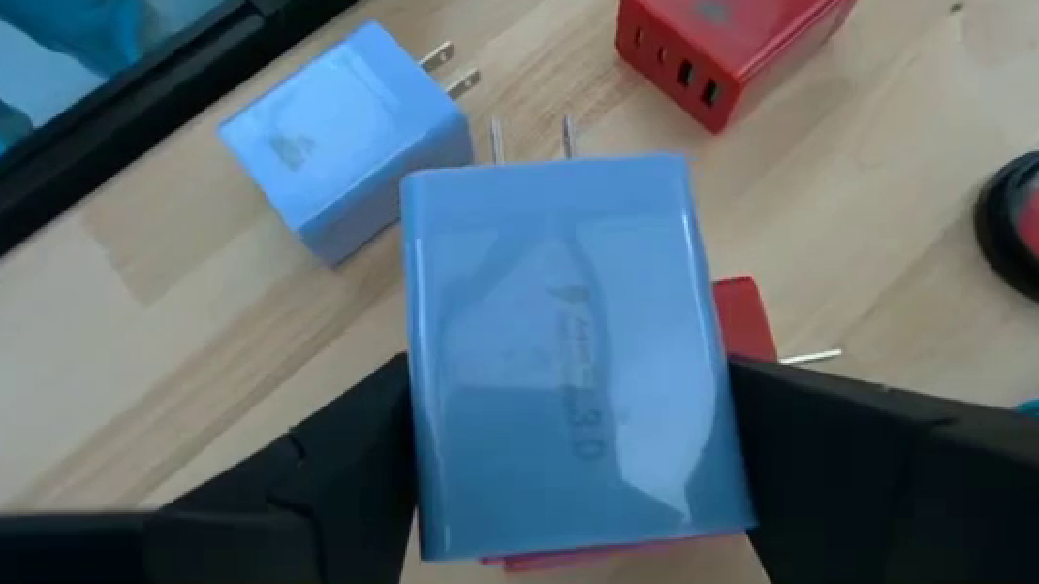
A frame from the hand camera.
Q: Would you mind estimating how wide the lavender wall charger is?
A: 0.042 metres.
Q: So how far away from us is the lavender wall charger in this picture?
A: 0.084 metres.
